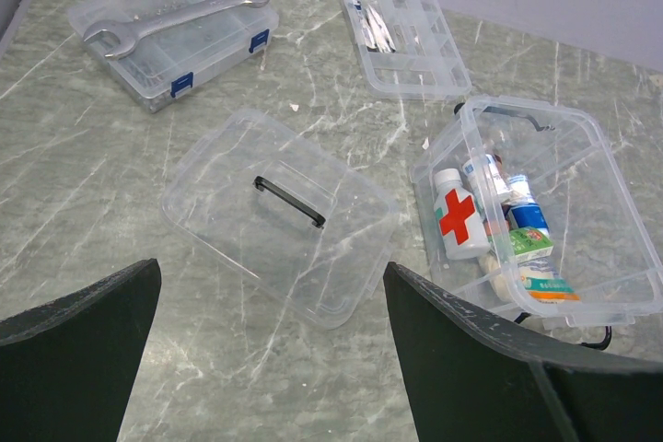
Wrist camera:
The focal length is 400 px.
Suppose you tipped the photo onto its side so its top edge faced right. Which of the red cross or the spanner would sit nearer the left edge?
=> The red cross.
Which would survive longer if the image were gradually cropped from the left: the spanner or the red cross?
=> The red cross.
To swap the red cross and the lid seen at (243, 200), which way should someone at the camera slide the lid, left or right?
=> Right.
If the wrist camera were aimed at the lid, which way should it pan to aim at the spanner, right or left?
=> Left.
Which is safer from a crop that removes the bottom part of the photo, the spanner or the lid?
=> The spanner.
